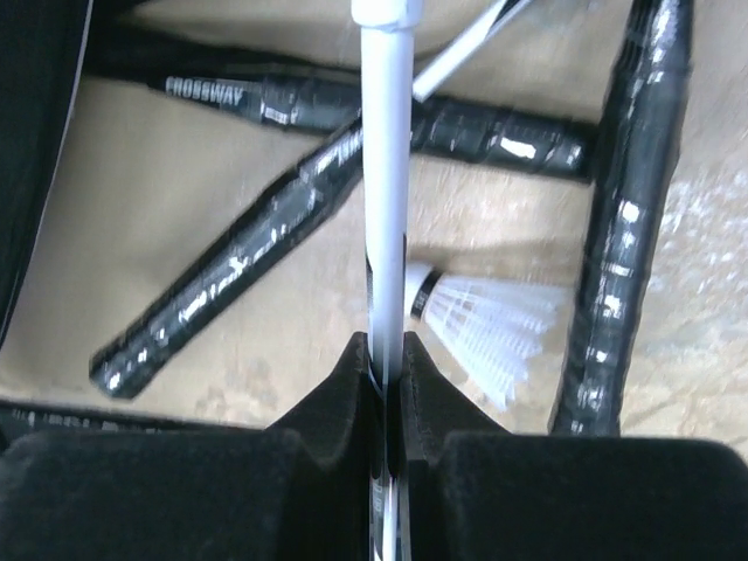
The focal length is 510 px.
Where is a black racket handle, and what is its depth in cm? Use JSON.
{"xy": [649, 84], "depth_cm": 15.6}
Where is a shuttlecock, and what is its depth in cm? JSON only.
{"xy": [490, 318], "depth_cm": 21.9}
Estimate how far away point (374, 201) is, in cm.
7.6
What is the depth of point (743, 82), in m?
0.19
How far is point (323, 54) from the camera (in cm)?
21.7
